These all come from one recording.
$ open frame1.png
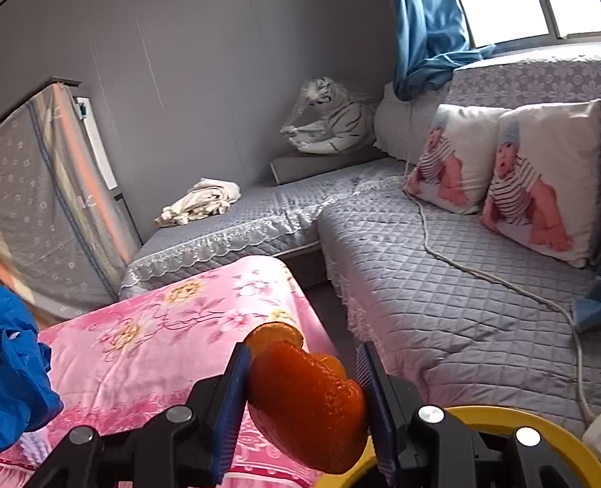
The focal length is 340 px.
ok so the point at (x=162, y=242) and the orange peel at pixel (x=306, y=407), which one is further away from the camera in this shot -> point at (x=162, y=242)
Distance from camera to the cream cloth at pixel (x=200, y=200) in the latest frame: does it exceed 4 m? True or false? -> false
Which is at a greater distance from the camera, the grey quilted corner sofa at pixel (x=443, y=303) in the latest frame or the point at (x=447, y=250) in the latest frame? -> point at (x=447, y=250) in the latest frame
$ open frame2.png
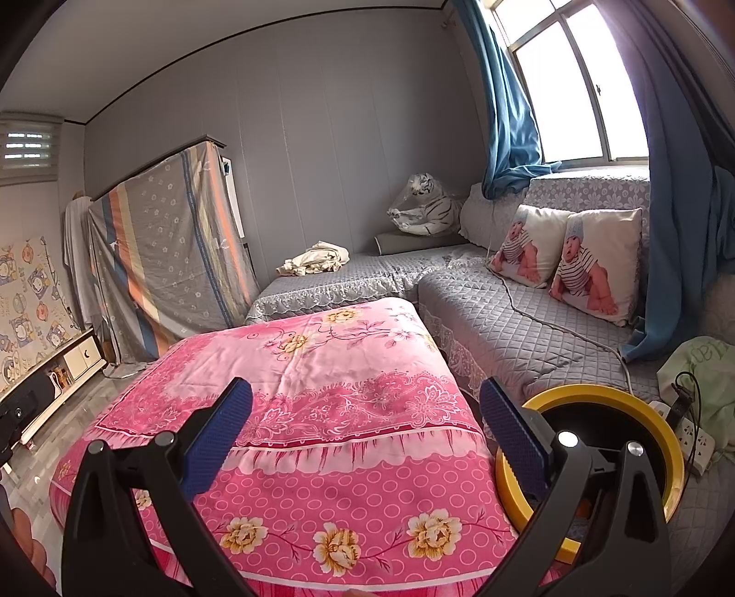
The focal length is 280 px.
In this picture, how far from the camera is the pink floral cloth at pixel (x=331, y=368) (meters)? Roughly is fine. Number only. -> 0.5
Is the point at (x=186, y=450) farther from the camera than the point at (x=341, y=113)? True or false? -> false
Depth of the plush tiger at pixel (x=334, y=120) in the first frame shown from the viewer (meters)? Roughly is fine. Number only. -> 2.0
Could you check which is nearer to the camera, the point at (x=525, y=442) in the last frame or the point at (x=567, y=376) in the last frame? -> point at (x=525, y=442) in the last frame
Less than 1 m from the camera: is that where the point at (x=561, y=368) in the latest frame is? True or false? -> true
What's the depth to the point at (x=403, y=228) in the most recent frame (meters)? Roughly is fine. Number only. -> 2.1
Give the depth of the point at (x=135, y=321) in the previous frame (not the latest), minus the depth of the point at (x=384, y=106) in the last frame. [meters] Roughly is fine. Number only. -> -1.5
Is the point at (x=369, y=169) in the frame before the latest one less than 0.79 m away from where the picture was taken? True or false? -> false
